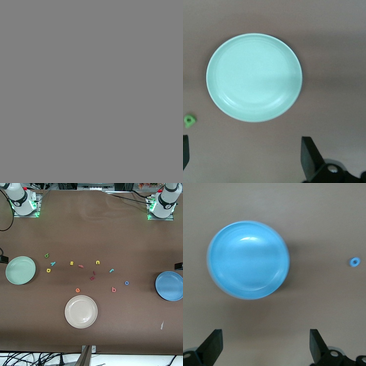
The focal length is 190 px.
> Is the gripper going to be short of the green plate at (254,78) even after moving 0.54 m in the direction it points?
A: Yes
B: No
B
